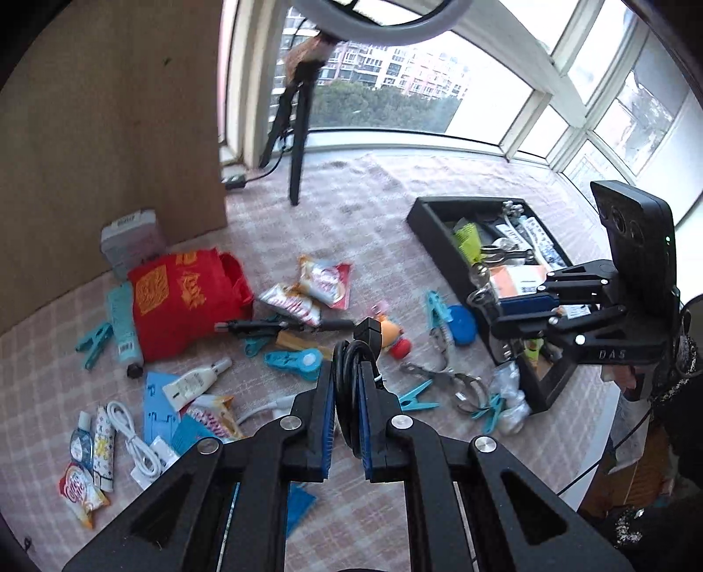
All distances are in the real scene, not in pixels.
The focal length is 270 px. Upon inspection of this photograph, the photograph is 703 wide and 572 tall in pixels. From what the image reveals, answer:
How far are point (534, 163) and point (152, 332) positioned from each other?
1465mm

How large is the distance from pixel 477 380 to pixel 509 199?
39.7cm

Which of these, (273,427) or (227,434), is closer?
(273,427)

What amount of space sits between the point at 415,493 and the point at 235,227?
1.031 ft

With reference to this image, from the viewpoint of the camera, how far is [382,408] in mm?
90

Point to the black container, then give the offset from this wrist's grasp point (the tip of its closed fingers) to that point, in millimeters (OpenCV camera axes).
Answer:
(433,247), offset (115, -104, 213)

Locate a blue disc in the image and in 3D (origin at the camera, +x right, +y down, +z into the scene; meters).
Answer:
(462, 319), at (0.134, 0.024, 0.296)

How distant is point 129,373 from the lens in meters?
0.171

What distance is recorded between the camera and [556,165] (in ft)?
3.406

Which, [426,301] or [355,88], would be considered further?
[355,88]

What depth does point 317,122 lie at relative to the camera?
41.0 cm

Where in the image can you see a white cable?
(132, 436)

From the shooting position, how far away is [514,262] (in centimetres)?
32.5

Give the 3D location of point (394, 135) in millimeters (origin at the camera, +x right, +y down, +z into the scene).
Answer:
(102, -354, 505)

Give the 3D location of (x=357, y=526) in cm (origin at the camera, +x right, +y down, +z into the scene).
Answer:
(0.9, 19.5, 17.1)

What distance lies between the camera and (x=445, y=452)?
0.067 meters

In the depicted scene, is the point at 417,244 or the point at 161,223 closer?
the point at 161,223

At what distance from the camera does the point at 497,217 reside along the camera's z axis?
1.426 feet

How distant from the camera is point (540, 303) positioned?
0.560 ft

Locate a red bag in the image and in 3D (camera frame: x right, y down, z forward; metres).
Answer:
(185, 304), at (-0.130, 0.004, 0.189)

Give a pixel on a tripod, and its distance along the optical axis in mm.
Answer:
[295, 132], 273 mm

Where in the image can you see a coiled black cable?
(349, 374)

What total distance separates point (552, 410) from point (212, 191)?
0.518 metres
